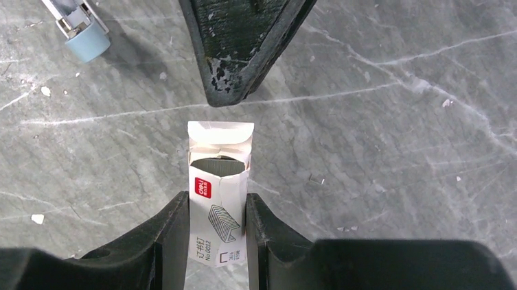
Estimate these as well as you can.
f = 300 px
Before I pick it up, is the white carton wider than 5 cm?
[A] No
[B] Yes
[A] No
What's the range from the camera to the white carton?
[A] 33 cm
[B] 20 cm
[C] 13 cm
[D] 52 cm
[C] 13 cm
Give me the longest visible dimension of the white carton.
[A] 2 cm
[B] 4 cm
[C] 1 cm
[D] 7 cm
[D] 7 cm
